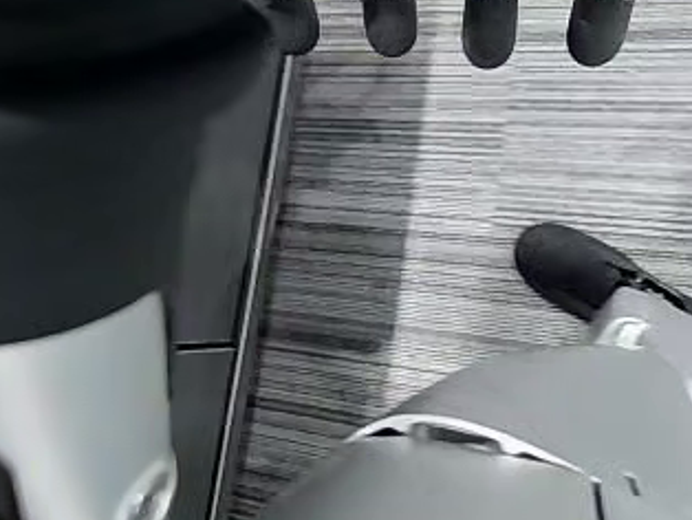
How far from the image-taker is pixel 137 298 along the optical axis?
0.255 feet

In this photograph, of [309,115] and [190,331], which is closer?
[190,331]

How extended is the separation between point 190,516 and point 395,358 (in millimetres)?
258

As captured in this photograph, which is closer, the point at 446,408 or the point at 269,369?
the point at 446,408

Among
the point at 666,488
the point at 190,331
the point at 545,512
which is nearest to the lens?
the point at 545,512

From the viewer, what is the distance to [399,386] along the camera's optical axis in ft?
2.147

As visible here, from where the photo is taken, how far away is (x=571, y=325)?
59.1 centimetres

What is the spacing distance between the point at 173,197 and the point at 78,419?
0.025 m

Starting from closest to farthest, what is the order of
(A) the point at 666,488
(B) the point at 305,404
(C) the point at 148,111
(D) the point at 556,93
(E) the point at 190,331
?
(C) the point at 148,111 → (A) the point at 666,488 → (E) the point at 190,331 → (D) the point at 556,93 → (B) the point at 305,404

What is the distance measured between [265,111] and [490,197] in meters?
0.259

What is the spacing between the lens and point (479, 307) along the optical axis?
2.066 ft

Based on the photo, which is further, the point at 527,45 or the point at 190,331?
the point at 527,45

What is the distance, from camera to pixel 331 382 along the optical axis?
2.253 feet

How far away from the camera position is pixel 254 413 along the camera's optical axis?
720mm

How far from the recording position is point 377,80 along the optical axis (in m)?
0.707

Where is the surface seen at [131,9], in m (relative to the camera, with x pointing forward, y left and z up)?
(0.061, 0.018, 0.021)

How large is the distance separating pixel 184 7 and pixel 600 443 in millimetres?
128

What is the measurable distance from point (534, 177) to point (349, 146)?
196mm

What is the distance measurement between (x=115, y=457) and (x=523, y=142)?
595mm

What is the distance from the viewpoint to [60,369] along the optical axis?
0.075m

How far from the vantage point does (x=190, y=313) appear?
1.395 ft

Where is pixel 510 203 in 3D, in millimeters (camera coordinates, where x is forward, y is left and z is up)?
(629, -152, 52)

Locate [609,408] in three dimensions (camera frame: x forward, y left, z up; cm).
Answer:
(18.1, -7.0, -4.0)
